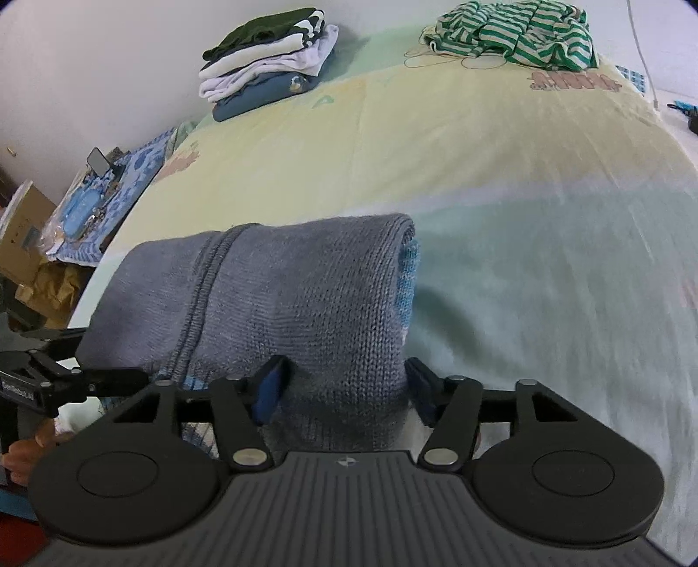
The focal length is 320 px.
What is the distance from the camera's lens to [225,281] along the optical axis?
0.18m

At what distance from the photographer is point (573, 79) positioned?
26.0 centimetres

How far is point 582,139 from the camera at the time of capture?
210 millimetres

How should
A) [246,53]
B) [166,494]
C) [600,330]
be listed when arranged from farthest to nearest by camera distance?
1. [246,53]
2. [600,330]
3. [166,494]

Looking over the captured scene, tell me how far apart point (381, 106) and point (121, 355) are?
364 mm

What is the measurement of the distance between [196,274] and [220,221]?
0.486ft

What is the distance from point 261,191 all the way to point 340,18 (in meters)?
0.50

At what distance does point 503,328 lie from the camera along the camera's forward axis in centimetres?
16.1

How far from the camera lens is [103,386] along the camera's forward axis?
0.15 meters

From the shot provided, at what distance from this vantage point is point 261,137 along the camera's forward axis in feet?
1.35

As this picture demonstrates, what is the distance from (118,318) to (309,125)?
314 mm

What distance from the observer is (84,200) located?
673 mm

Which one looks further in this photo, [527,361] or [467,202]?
[467,202]

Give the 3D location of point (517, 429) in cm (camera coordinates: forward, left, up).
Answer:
(6.3, -3.9, -3.4)

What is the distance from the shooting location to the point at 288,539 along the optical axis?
36 millimetres

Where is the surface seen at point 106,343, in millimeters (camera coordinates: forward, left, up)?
(192, 182, -44)

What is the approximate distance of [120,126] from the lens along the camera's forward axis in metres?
0.83

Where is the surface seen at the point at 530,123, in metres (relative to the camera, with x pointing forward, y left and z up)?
(0.242, -0.169, 0.150)

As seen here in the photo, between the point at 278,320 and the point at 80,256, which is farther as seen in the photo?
the point at 80,256

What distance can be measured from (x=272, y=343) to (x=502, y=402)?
0.10 metres

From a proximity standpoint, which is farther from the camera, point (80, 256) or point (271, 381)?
point (80, 256)

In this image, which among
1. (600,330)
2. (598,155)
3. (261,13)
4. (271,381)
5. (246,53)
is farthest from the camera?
(261,13)

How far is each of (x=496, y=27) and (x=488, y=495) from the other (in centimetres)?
52.2
